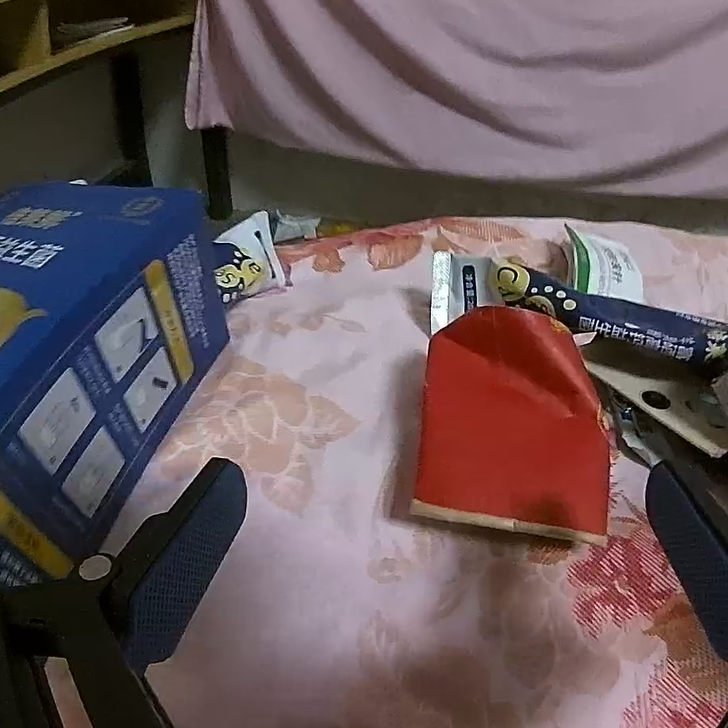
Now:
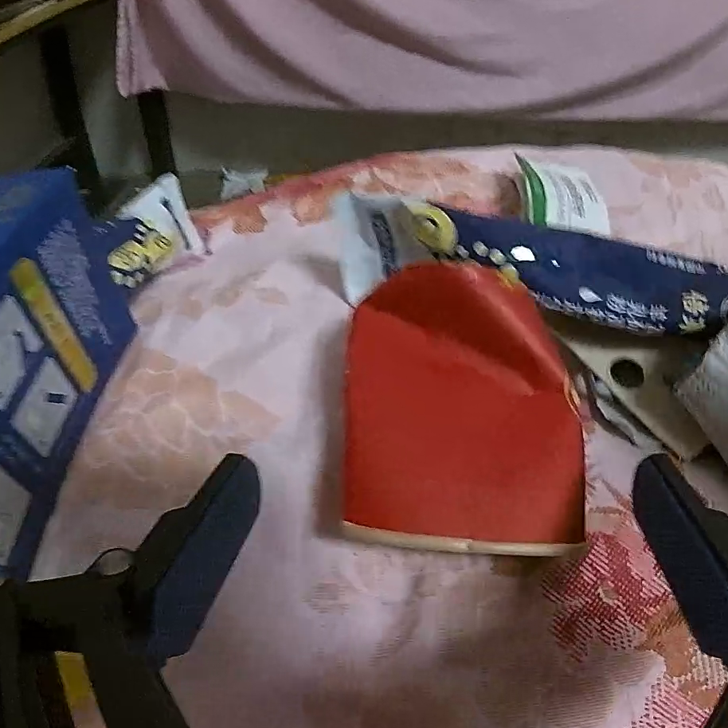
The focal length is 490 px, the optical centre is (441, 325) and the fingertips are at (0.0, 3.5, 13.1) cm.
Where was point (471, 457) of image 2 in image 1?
[520, 460]
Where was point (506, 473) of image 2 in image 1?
[546, 478]
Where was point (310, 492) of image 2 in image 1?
[382, 482]
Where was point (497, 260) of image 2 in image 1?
[549, 309]
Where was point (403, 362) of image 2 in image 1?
[471, 382]
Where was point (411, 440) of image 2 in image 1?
[474, 442]
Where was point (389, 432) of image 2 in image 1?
[455, 438]
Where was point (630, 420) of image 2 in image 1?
[648, 450]
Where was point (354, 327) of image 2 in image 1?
[430, 353]
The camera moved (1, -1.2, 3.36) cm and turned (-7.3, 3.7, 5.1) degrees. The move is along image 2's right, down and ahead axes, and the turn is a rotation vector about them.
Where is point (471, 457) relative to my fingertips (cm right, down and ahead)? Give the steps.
Match in image 1: (520, 460)
Lens distortion: small
Without the rotation = (520, 460) rotated by (7.3, -3.7, -5.1) degrees = (495, 388)
Parallax in y = 388 − 457 = -69 px
Pixels from centre = 388 − 325 = 63 px
Depth = (focal length × move down − pixels from centre × move ahead) ÷ parallax = (490 × (-1.2) − 63 × 3.36) ÷ (-69) = (-588 − 211.68) ÷ (-69) = -799.68 ÷ (-69) = 11.6 cm
Right of the camera = (x − centre x) × depth ÷ focal length = (471 − 441) × 11.6 ÷ 490 = 0.7 cm
Down from the camera = (y − centre y) × depth ÷ focal length = (457 − 325) × 11.6 ÷ 490 = 3.1 cm
Offset = (right, down, depth) − fingertips = (0.7, 3.1, 11.6) − (0.0, 3.5, 13.1) = (0.7, -0.4, -1.5) cm
Between the fingers? yes
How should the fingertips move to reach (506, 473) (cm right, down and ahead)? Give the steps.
Match in image 1: (546, 478)
Lens distortion: small
Without the rotation = (546, 478) rotated by (7.3, -3.7, -5.1) degrees = (521, 402)
Parallax in y = 402 − 473 = -71 px
Pixels from centre = 402 − 325 = 77 px
Depth = (focal length × move down − pixels from centre × move ahead) ÷ parallax = (490 × (-1.2) − 77 × 3.36) ÷ (-71) = (-588 − 258.72) ÷ (-71) = -846.72 ÷ (-71) = 11.9 cm
Right of the camera = (x − centre x) × depth ÷ focal length = (506 − 441) × 11.9 ÷ 490 = 1.6 cm
Down from the camera = (y − centre y) × depth ÷ focal length = (473 − 325) × 11.9 ÷ 490 = 3.6 cm
Offset = (right, down, depth) − fingertips = (1.6, 3.6, 11.9) − (0.0, 3.5, 13.1) = (1.6, 0.1, -1.2) cm
Between the fingers? yes
